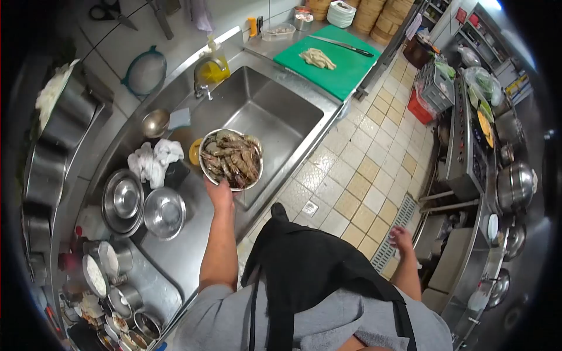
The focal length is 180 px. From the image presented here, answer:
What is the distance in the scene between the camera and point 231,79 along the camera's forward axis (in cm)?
72.9

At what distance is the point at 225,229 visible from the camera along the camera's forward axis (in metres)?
0.444

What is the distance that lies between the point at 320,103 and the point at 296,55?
0.919ft

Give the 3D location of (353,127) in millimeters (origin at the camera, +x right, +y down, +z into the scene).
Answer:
(700, -469, 1613)

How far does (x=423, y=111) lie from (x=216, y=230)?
236.7 cm

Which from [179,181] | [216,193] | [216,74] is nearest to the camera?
[216,193]

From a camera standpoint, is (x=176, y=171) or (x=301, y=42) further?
(x=301, y=42)

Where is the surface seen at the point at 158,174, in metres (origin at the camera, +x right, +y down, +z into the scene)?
(-0.452, -0.006, 0.553)

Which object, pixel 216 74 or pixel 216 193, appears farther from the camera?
pixel 216 74

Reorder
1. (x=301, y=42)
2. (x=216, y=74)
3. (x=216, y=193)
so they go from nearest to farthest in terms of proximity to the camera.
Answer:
(x=216, y=193) → (x=216, y=74) → (x=301, y=42)

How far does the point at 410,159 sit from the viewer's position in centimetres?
160.2

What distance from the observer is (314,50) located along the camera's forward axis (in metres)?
0.690

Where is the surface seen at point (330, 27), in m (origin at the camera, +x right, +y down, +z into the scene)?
(0.313, -0.932, 0.812)

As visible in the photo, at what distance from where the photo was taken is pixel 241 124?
101.2cm

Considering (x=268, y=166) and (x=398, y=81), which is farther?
(x=398, y=81)

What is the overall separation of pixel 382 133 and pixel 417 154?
1.828ft

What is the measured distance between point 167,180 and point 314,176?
1152 millimetres

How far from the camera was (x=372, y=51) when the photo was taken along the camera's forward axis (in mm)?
768

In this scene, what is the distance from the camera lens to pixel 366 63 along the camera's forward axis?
0.733 metres

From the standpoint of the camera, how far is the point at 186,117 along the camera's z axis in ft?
2.073

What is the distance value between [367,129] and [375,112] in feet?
0.973

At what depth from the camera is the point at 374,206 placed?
4.795 feet

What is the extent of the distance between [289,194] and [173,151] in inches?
39.46
